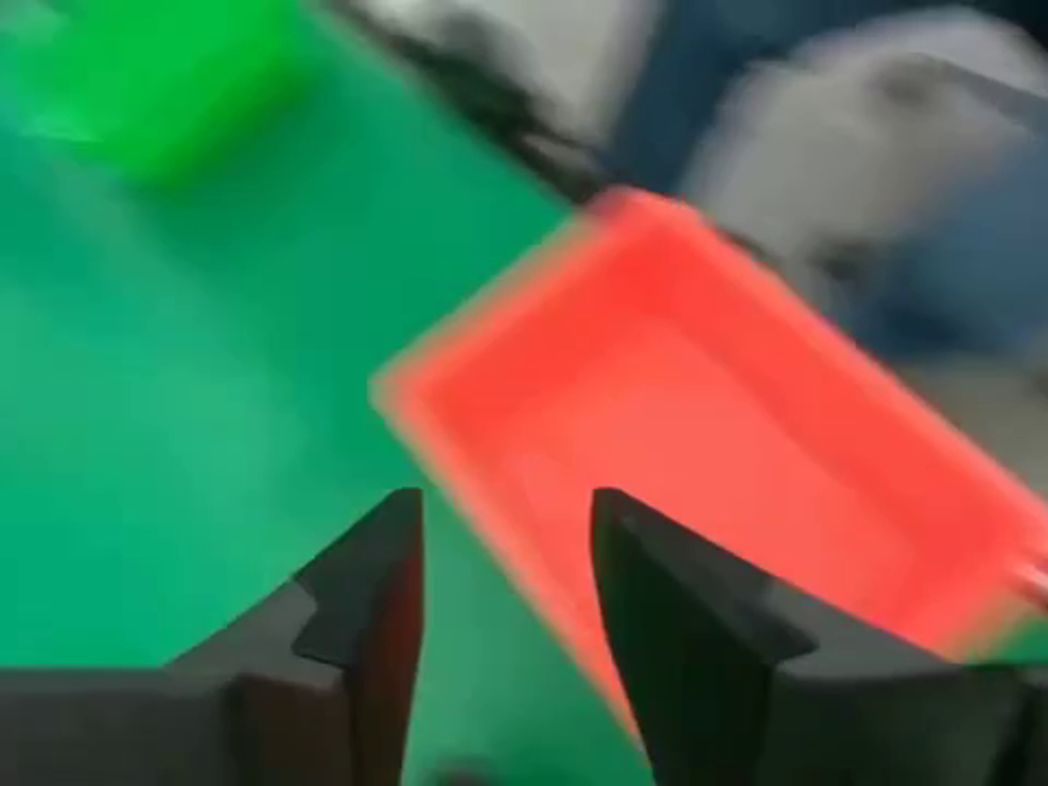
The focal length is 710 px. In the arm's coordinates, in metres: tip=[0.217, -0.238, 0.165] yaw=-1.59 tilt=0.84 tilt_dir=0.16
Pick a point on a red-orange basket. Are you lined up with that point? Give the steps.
Red-orange basket: at (721, 415)
Spot straight below the gripper: (565, 667)
Gap right in the picture ≈ 0.065 m
Gap up in the picture ≈ 0.083 m
Picture right, in the arm's axes = (cos(yaw), sin(yaw)) = (cos(-1.59), sin(-1.59)) = (-0.019, -1.000)
Picture up, in the arm's axes = (-sin(yaw), cos(yaw)) = (1.000, -0.019)
Move = gap right * picture right + gap up * picture up = 0.065 * (-0.019, -1.000) + 0.083 * (1.000, -0.019) = (0.082, -0.067) m
Target = tip + move = (0.217, -0.238) + (0.082, -0.067) = (0.299, -0.305) m
Length of the move = sqrt(0.082^2 + (-0.067)^2) = 0.106 m
Lined up (within 0.02 m)? 0.106 >= 0.02, so no
